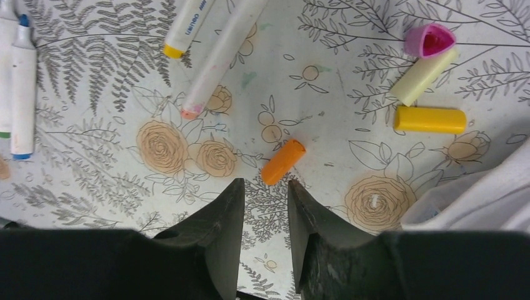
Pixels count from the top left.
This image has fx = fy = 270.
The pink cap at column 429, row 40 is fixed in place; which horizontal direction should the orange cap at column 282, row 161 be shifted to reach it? right
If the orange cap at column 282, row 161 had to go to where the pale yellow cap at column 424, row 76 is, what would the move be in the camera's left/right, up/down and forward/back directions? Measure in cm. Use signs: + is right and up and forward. [6.3, 4.0, -3.9]
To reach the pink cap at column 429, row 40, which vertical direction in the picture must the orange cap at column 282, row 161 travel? up
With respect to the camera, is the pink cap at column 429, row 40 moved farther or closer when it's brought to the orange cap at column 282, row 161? farther
